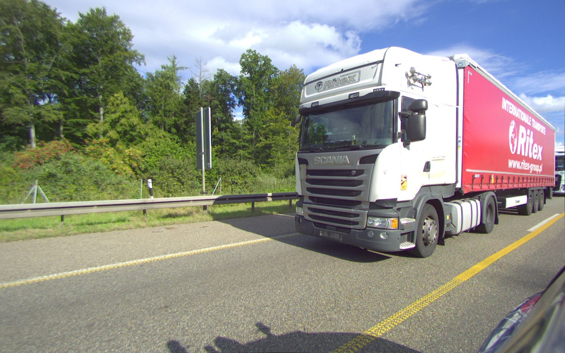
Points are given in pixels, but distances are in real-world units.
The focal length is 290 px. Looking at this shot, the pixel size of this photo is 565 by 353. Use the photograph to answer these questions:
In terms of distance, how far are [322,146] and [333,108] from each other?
5.46 ft

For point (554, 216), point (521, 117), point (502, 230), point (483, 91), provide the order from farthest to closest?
point (554, 216)
point (521, 117)
point (502, 230)
point (483, 91)

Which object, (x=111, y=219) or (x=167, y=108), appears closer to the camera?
(x=111, y=219)

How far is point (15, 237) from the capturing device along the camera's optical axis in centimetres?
652

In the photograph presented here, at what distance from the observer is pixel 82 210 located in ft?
24.6

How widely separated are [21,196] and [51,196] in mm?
1019

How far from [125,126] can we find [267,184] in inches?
598

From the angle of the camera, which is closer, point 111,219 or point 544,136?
point 111,219

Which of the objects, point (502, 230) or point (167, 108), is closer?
point (502, 230)

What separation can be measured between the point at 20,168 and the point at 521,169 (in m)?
23.1

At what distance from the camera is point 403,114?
4.92 meters

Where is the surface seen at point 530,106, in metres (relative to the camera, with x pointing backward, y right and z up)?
(-10.38, 8.94, 2.28)

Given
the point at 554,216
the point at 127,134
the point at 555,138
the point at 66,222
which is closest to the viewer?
the point at 66,222

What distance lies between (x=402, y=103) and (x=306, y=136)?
205 cm

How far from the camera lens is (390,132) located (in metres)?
4.78

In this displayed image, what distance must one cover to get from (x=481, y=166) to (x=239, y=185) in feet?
47.3

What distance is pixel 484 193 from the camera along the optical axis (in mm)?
7688

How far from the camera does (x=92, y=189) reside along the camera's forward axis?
45.1 feet

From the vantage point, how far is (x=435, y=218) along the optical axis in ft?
17.9

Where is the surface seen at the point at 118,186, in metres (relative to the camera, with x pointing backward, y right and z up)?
(-14.71, -8.07, -0.64)

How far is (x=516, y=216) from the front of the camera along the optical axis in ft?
35.6

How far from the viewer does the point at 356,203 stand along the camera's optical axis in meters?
5.11

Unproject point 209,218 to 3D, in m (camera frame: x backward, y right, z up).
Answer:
(-9.49, -2.25, -1.41)
